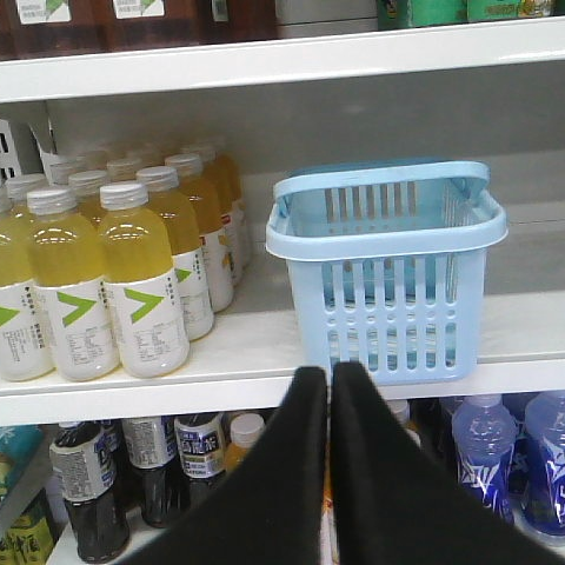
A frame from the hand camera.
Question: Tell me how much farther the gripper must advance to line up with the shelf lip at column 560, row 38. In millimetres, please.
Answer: approximately 369mm

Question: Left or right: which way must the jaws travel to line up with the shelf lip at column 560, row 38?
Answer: right

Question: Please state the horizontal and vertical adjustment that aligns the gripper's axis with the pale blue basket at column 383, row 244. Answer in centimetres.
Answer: 4.9cm right / 8.2cm down

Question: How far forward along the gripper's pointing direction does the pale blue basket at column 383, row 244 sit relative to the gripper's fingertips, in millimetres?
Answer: approximately 317mm

